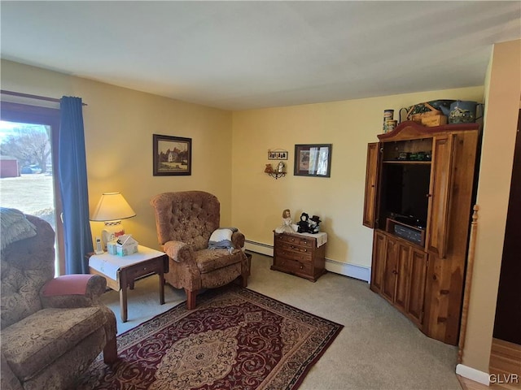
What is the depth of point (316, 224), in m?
4.012
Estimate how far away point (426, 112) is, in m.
2.828
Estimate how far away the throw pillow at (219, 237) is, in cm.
361.7
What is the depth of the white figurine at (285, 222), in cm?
409.4
